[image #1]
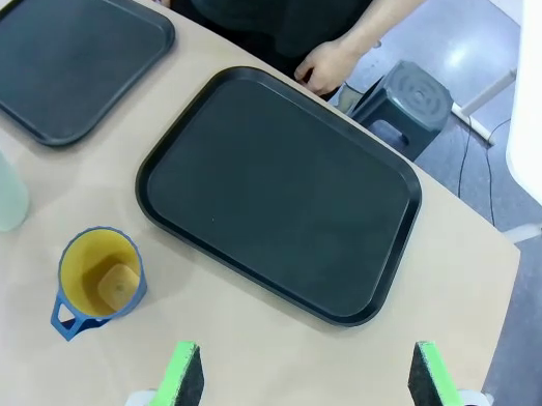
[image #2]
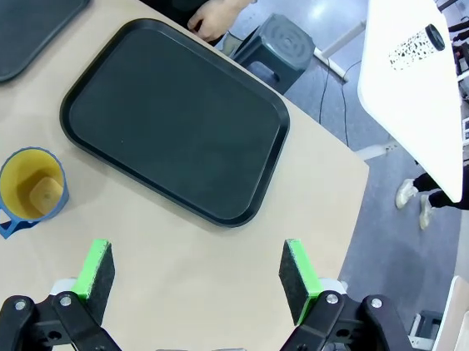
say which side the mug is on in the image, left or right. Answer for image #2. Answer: left
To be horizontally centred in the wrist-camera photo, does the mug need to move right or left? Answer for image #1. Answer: right
